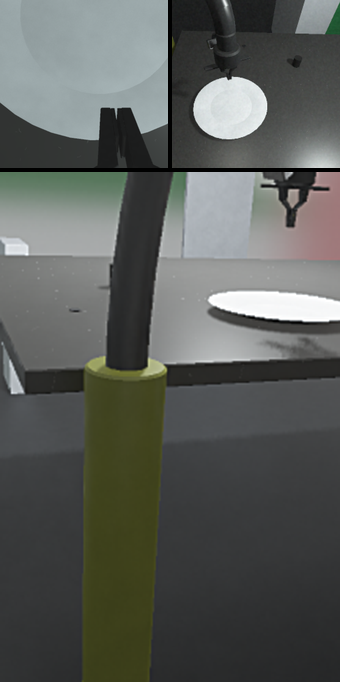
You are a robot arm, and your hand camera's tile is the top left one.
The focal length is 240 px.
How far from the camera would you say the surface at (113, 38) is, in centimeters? 22.6 centimeters
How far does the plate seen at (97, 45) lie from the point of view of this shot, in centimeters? 23.0 centimeters
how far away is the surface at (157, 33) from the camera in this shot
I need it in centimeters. 22.2 centimeters
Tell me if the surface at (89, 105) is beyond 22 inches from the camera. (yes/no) No
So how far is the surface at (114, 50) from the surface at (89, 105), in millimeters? 69 millimeters
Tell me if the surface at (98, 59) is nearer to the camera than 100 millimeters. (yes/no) No
